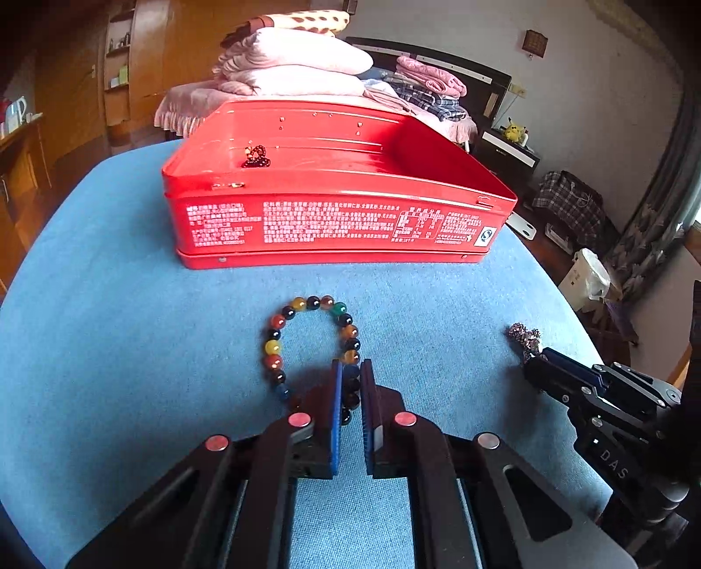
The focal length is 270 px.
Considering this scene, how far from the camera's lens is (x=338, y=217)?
0.503 feet

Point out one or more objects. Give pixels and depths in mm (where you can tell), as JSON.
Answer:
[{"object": "multicoloured bead bracelet", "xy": [275, 333]}, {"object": "open red tin", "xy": [333, 228], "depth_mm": 158}]

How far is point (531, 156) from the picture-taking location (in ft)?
4.736

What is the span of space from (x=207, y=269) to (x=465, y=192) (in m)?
0.176

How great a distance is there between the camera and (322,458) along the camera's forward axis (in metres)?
0.062

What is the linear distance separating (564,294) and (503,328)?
4.545ft

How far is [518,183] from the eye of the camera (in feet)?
5.353

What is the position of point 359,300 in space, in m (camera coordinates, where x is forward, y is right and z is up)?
(0.165, 0.005, -0.002)

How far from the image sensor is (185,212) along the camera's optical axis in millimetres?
123

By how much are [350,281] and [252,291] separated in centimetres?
6.2

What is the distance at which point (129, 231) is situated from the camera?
0.546ft

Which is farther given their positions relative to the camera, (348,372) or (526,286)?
(526,286)

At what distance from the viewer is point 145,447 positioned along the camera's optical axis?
0.084m

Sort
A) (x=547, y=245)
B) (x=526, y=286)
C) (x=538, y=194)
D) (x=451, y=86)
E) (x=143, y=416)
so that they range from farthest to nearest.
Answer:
(x=538, y=194)
(x=547, y=245)
(x=451, y=86)
(x=526, y=286)
(x=143, y=416)

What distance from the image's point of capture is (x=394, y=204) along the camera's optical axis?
154mm

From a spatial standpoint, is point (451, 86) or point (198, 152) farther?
point (451, 86)

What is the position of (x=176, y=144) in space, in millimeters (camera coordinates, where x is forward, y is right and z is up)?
(288, -256, 227)

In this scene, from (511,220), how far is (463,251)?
1.718 meters
